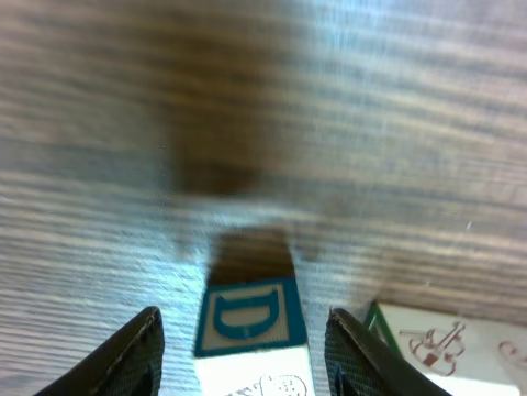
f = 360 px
The TCP reaches the block @ (251,351) after a tool-frame translation of 3 mm to the right, 1 mm down and 7 mm back.
